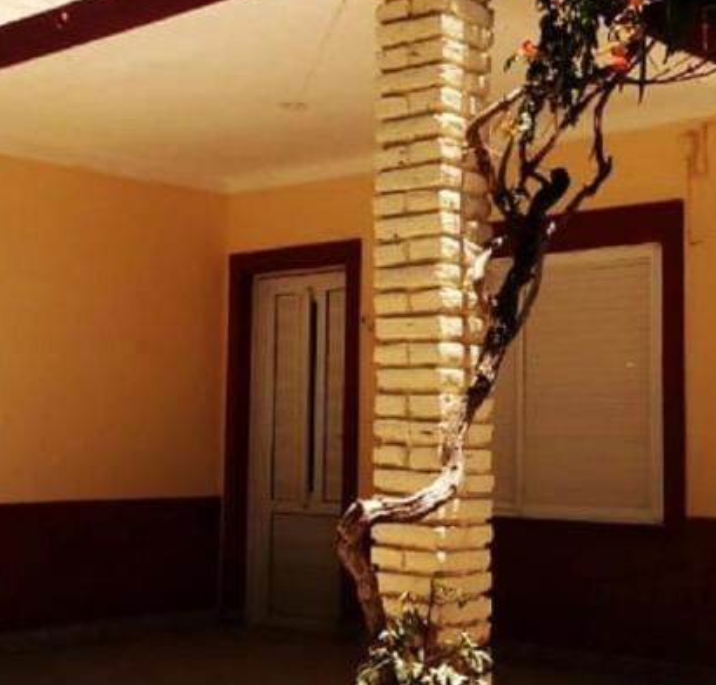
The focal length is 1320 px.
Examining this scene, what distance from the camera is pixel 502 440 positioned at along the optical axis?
25.0 feet

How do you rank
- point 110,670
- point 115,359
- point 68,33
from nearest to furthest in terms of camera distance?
point 68,33, point 110,670, point 115,359

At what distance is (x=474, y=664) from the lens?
168 inches

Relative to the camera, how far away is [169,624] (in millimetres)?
8541

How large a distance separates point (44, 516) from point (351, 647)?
6.46ft

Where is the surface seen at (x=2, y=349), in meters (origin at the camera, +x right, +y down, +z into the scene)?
(-2.07, 0.04, 7.79)

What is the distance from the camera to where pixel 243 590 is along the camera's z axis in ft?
29.0

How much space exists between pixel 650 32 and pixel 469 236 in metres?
1.08

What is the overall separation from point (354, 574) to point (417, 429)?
1.74ft

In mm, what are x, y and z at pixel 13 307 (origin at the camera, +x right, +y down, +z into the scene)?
(-2025, -208, 7851)

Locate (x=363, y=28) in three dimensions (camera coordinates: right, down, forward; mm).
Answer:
(22, -1334, 5578)

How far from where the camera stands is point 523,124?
4.87m

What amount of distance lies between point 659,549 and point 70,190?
4091mm

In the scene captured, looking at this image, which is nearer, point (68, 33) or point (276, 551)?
point (68, 33)

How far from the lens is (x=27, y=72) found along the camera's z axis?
21.1 ft

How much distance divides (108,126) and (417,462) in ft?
12.4

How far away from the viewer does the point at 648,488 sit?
6921 millimetres

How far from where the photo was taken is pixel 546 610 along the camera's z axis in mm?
7247

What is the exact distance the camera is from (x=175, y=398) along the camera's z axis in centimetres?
875

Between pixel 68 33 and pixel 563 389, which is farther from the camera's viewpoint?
pixel 563 389

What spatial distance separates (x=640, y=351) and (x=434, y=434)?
2870 mm

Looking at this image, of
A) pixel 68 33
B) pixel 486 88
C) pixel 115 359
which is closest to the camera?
pixel 486 88

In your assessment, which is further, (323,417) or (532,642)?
(323,417)
